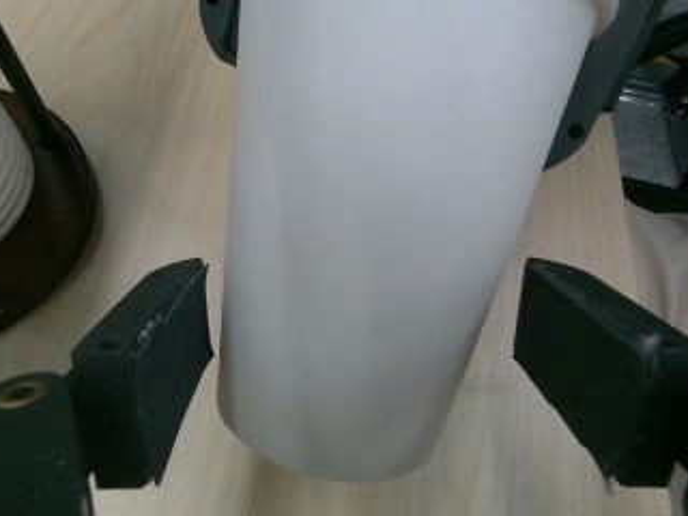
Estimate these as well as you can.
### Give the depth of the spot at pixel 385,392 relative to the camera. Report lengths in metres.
0.089

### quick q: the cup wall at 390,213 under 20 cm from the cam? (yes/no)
yes

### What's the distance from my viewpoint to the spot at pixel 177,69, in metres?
0.211

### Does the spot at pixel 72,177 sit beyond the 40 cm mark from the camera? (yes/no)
no

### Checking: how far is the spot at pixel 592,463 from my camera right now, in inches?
6.3

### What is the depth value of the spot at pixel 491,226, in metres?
0.082

